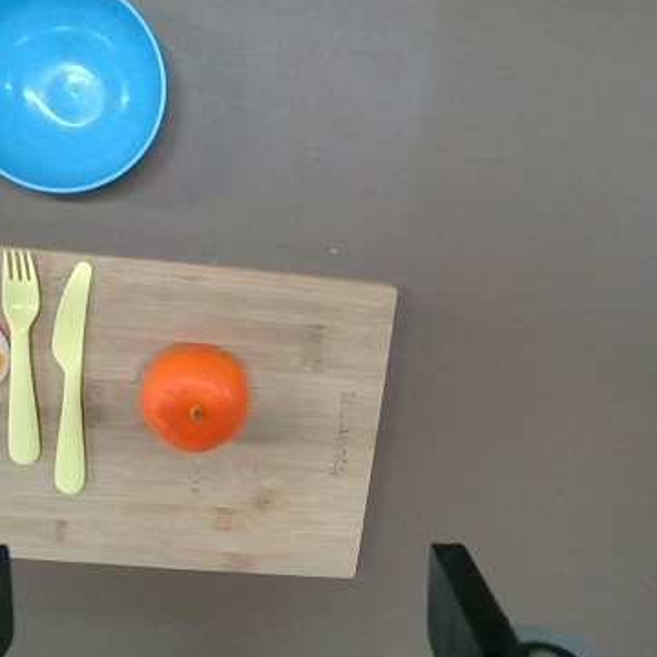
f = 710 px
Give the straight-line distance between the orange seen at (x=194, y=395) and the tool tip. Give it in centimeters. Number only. 31
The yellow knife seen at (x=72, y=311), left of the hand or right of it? left
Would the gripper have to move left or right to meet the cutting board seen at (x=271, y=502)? right
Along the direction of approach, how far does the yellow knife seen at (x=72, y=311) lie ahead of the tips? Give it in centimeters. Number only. 34
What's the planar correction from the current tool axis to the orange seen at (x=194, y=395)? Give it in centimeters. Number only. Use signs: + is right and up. (-4, -3)
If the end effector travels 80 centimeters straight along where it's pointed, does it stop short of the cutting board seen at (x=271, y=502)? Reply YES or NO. NO
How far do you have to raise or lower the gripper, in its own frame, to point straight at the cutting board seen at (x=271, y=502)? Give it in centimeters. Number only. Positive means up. -13
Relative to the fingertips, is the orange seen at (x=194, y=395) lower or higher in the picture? higher
